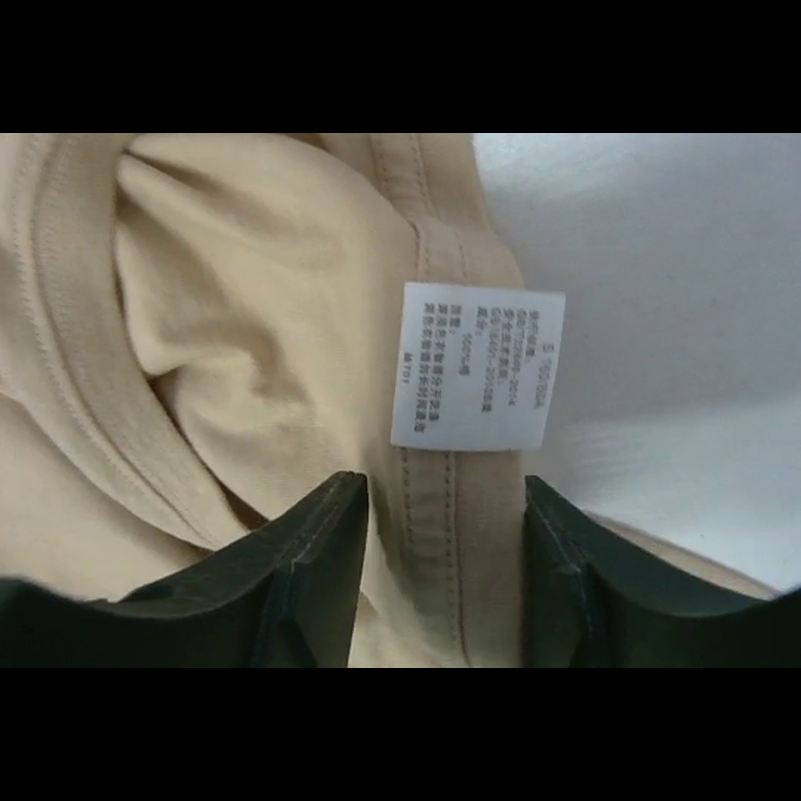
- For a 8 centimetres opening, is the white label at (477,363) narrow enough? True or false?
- True.
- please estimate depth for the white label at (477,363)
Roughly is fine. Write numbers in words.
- Eleven centimetres.
